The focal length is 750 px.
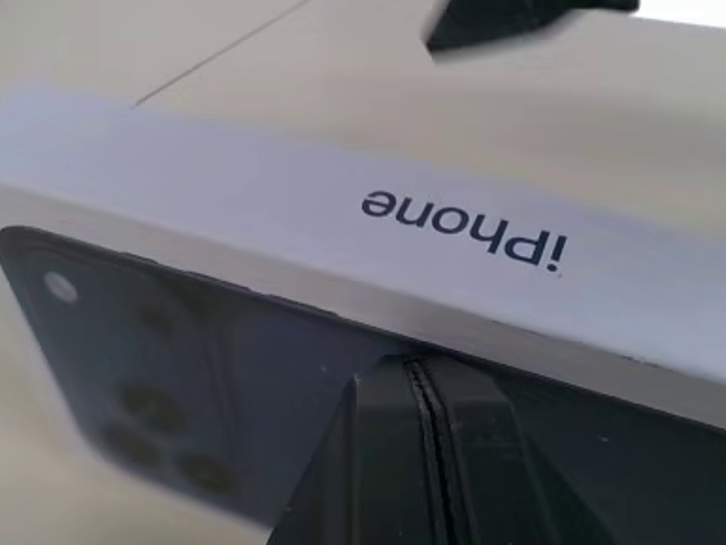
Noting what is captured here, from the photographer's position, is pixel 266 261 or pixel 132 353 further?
pixel 132 353

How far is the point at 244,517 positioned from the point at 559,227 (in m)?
0.105

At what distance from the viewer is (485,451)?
0.226 feet

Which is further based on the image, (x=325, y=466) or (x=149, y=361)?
(x=149, y=361)

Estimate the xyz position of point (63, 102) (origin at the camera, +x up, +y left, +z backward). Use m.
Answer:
(0.030, 0.054, -0.133)

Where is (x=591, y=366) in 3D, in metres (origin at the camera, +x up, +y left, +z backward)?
(-0.012, -0.029, -0.094)

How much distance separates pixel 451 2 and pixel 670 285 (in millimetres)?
86

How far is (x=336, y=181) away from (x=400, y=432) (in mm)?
51

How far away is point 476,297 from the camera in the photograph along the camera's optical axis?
96 millimetres

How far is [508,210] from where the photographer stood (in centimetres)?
10.7

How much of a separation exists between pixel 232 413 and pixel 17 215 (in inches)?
2.00

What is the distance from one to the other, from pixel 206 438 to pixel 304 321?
0.166ft

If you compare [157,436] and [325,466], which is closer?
[325,466]

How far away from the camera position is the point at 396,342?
10.4 cm

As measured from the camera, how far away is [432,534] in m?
0.061

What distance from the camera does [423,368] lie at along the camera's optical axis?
0.092 m

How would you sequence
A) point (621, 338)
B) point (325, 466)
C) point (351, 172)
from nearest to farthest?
point (325, 466), point (621, 338), point (351, 172)

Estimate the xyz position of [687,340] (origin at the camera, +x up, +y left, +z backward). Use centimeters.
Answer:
(-0.8, -3.9, -9.1)

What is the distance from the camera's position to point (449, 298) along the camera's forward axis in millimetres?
97

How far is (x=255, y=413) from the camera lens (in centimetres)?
13.3

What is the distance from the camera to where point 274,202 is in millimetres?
111

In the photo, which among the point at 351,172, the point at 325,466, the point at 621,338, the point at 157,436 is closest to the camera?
the point at 325,466
